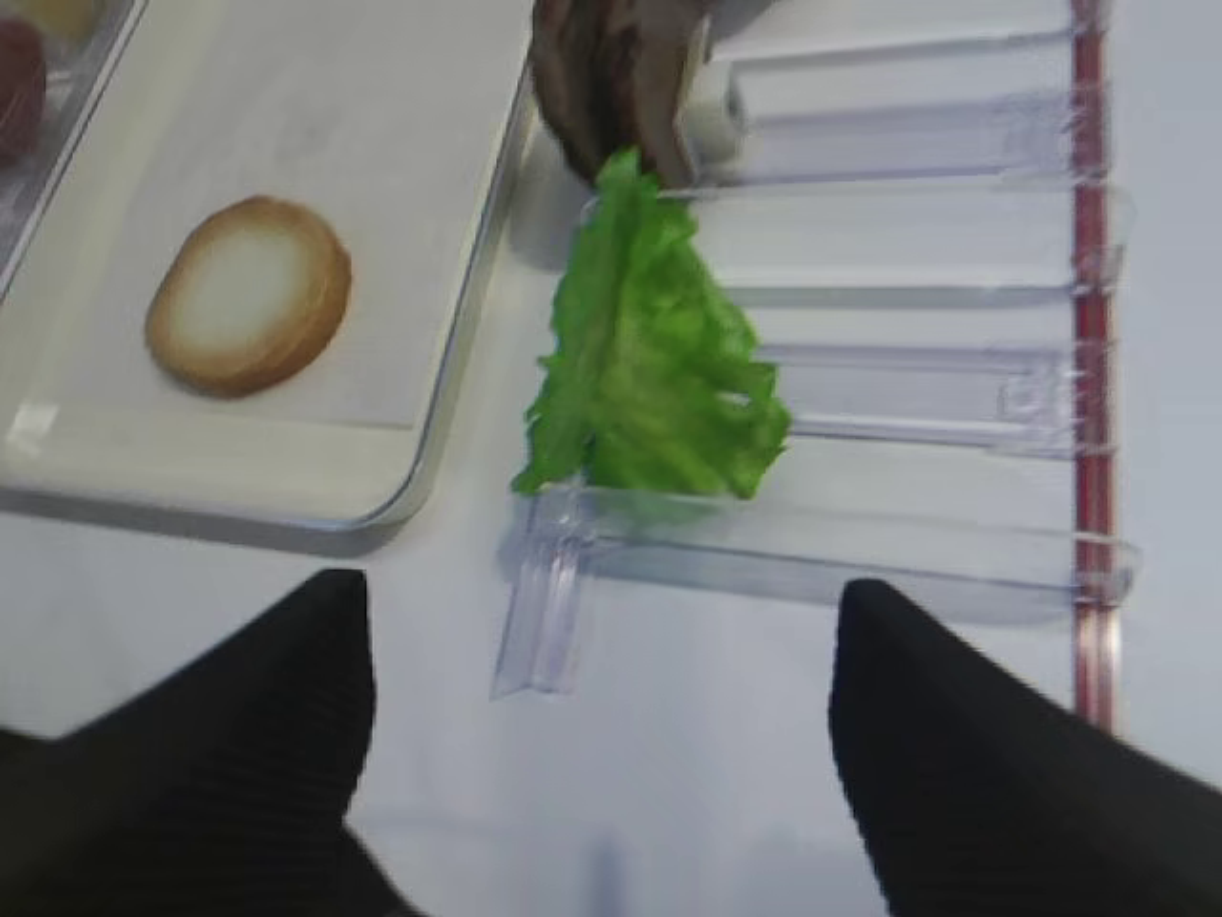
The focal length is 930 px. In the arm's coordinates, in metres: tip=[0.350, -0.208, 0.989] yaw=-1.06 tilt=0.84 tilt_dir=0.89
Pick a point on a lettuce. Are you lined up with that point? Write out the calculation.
Lettuce: at (655, 400)
Going straight down, the gripper lands at: (847, 732)
Offset right in the picture: about -0.041 m
Offset up in the picture: about 0.094 m
Picture right, in the arm's axes = (cos(yaw), sin(yaw)) = (cos(-1.06), sin(-1.06)) = (0.489, -0.872)
Picture up, in the arm's axes = (-sin(yaw), cos(yaw)) = (0.872, 0.489)
Move = offset right * picture right + offset up * picture up = -0.041 * (0.489, -0.872) + 0.094 * (0.872, 0.489) = (0.062, 0.082) m
Target = tip + move = (0.350, -0.208) + (0.062, 0.082) = (0.412, -0.126) m
Distance to move = sqrt(0.062^2 + 0.082^2) = 0.103 m
Lined up (within 0.02 m)? 0.103 >= 0.02, so no
